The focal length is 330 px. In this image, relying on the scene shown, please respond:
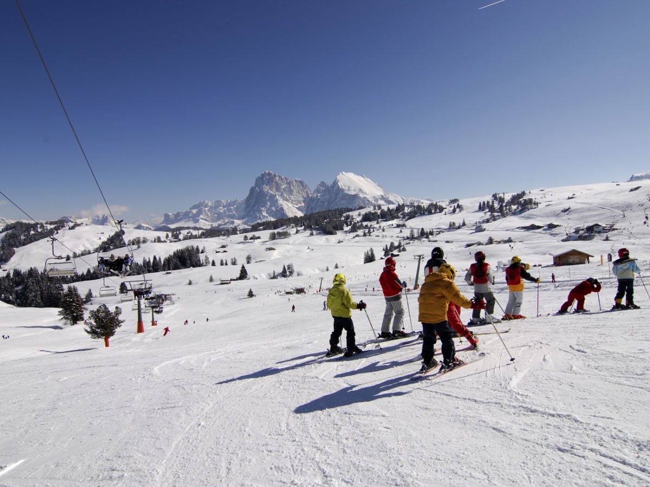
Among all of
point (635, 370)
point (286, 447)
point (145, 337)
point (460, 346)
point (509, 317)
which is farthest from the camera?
point (145, 337)

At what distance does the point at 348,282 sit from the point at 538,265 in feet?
98.3

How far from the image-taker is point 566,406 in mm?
3680

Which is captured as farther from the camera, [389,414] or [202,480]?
[389,414]

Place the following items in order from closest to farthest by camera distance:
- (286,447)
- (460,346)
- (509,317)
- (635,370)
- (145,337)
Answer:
(286,447)
(635,370)
(460,346)
(509,317)
(145,337)

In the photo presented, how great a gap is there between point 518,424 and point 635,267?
9273 millimetres

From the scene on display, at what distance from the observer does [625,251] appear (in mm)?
9773

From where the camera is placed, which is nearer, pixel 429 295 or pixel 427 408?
pixel 427 408

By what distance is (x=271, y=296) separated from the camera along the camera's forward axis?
6012 centimetres

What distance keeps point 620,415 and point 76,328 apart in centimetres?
4890

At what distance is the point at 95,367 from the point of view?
9141mm

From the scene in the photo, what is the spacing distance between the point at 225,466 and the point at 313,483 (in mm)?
1069

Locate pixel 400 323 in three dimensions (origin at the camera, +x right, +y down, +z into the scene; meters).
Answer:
(1.85, 1.96, 8.12)

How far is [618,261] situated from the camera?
995 cm

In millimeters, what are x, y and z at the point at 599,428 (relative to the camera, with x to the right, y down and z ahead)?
(2632, 1774, 3166)

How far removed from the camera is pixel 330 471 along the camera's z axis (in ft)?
10.1

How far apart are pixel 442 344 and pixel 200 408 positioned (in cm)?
390

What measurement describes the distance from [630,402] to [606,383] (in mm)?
568

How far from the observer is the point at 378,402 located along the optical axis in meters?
4.47

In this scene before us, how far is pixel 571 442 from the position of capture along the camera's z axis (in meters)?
3.02

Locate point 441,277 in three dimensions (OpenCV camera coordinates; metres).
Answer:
(1.88, 0.56, 5.35)

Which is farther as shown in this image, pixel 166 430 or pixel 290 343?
pixel 290 343

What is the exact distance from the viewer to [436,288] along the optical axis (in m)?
5.37
